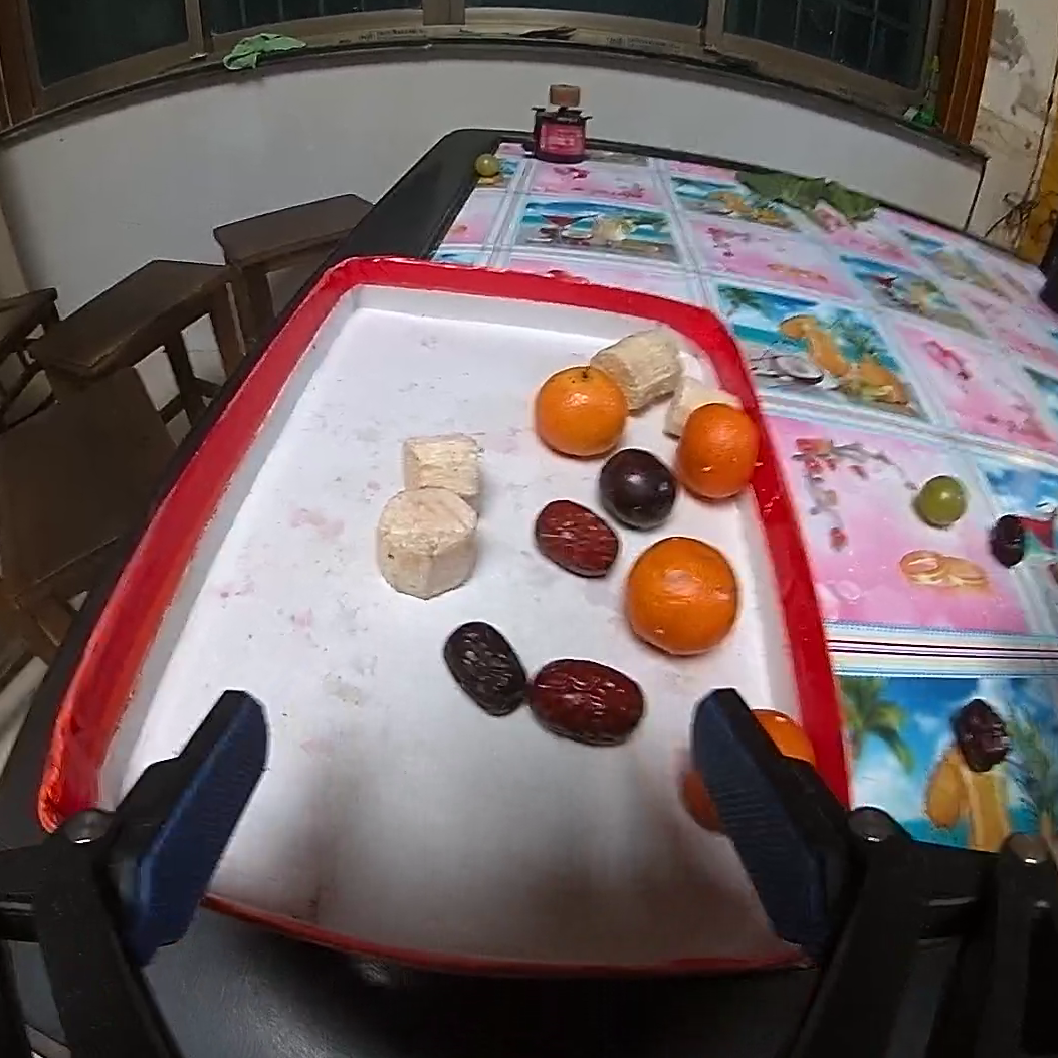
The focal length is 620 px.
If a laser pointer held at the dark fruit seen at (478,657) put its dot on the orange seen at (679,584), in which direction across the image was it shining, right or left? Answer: right
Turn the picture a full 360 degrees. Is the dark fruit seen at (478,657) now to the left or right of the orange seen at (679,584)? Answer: left
